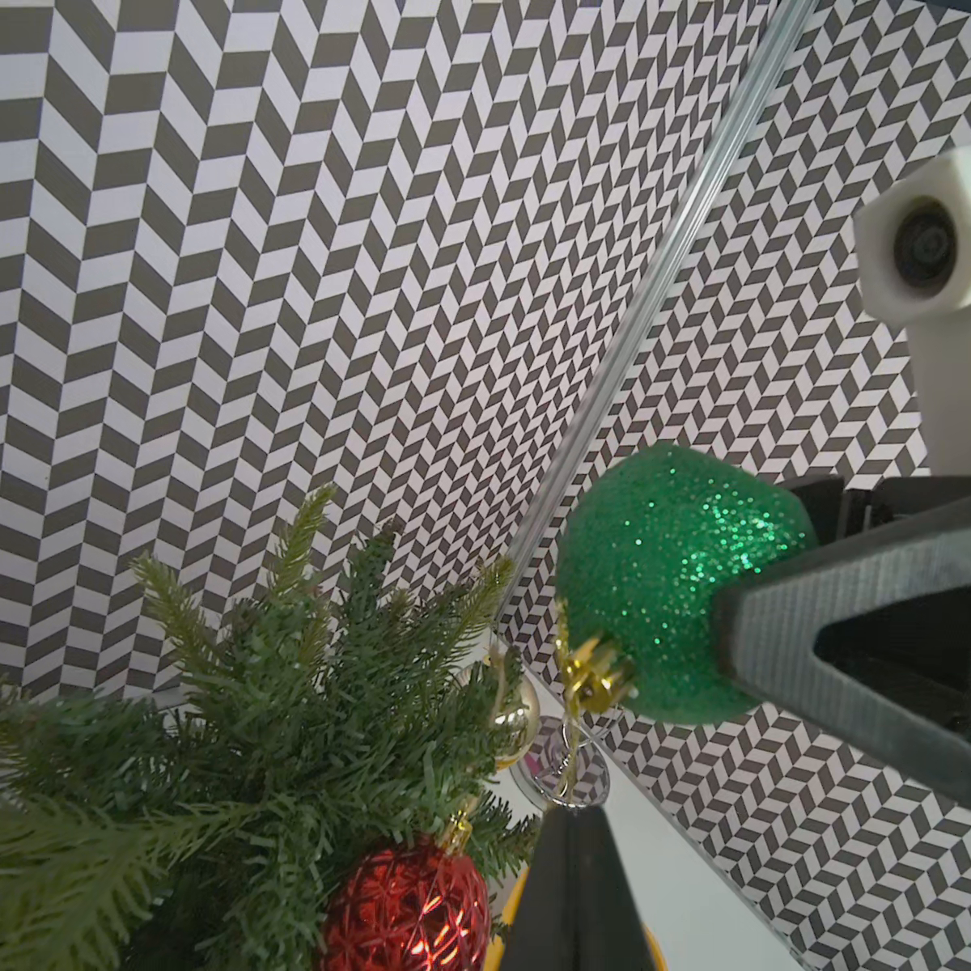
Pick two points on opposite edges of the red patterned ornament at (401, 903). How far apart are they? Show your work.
True size: about 4.7 cm
Edges: (332, 903), (488, 903)
Apparent size = 488 - 332 = 156 px
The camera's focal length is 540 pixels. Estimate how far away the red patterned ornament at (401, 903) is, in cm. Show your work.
Distance from the camera = focal length * true size / apparent size = 540 * 4.7 / 156 = 16.3 cm
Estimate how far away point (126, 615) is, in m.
0.482
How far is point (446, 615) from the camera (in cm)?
24.1
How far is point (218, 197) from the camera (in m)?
0.352
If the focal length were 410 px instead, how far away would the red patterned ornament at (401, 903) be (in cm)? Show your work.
Distance from the camera = focal length * true size / apparent size = 410 * 4.7 / 156 = 12.4 cm
